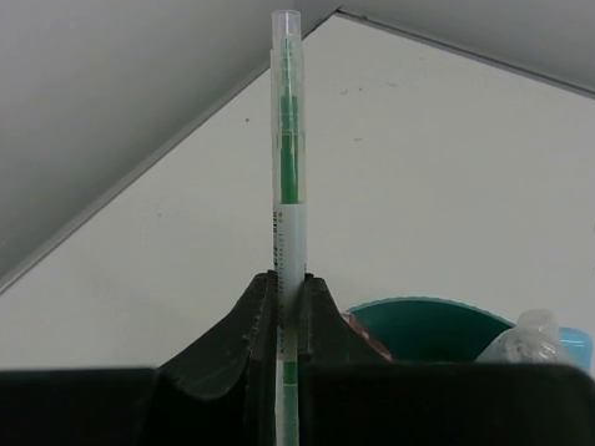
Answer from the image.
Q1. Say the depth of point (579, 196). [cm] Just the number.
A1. 40

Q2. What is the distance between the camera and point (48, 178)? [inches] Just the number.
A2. 17

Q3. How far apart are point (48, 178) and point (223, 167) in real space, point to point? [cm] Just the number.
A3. 16

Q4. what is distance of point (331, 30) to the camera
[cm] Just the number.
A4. 57

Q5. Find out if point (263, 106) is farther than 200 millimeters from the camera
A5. yes

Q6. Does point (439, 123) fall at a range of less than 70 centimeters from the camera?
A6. yes

